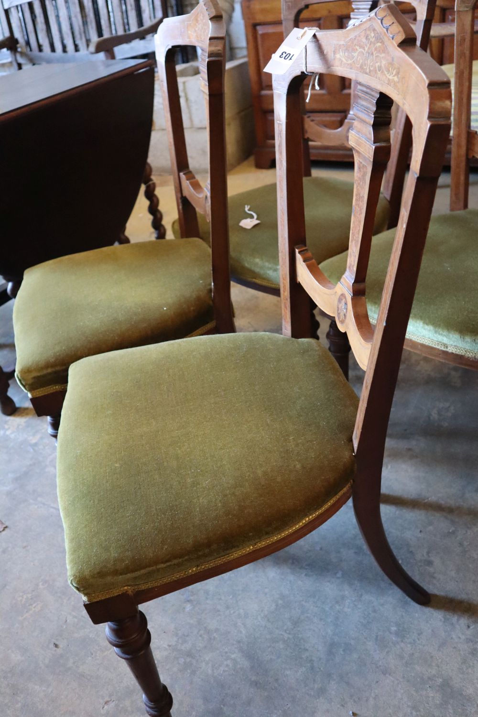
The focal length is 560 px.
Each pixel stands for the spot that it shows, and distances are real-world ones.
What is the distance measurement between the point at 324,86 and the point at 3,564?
2.53m

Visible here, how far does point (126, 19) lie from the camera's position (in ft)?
9.99

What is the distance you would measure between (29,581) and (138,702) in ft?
1.16

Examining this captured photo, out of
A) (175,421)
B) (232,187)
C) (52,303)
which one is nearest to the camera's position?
(175,421)

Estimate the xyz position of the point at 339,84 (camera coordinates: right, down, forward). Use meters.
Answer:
(0.48, -1.32, 2.69)

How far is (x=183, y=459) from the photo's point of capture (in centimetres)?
73

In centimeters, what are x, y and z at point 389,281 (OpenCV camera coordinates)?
(17, -9, 64)

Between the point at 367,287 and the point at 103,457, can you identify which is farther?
the point at 367,287

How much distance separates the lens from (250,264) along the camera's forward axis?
4.14ft

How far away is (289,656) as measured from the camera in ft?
3.10

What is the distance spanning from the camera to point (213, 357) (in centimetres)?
91

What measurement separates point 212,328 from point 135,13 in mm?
2602

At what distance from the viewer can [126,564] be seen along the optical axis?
644 millimetres

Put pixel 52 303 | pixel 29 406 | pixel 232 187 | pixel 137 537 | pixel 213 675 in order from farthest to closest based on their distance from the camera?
pixel 232 187 > pixel 29 406 > pixel 52 303 > pixel 213 675 > pixel 137 537

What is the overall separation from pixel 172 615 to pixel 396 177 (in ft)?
3.59

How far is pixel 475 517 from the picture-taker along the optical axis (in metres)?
1.13

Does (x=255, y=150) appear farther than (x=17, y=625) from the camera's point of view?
Yes

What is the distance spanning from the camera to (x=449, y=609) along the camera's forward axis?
979 millimetres

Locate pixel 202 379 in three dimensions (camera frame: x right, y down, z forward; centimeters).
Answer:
(-6, 3, 86)

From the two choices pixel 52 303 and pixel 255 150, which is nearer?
pixel 52 303

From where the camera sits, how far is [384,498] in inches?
46.9

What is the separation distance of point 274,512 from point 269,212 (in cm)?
92

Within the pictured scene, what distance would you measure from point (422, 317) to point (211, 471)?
1.49ft
